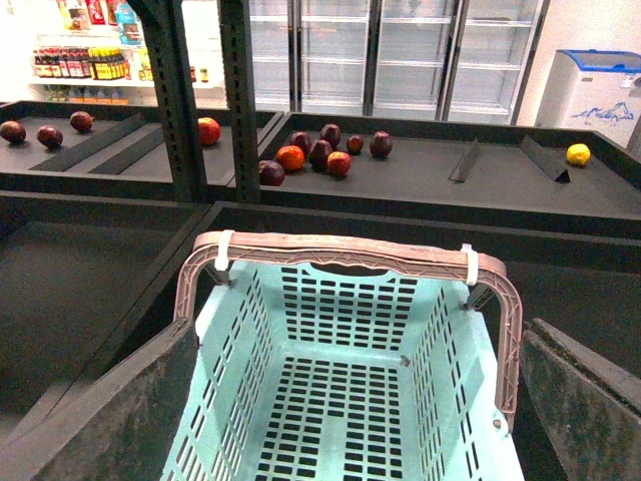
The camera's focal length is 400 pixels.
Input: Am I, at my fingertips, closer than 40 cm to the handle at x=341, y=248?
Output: Yes.
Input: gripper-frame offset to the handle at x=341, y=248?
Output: Right 0.9 cm, down 9.8 cm, forward 20.9 cm.
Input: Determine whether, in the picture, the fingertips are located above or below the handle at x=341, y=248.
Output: Below.
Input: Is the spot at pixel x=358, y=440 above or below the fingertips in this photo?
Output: Below.
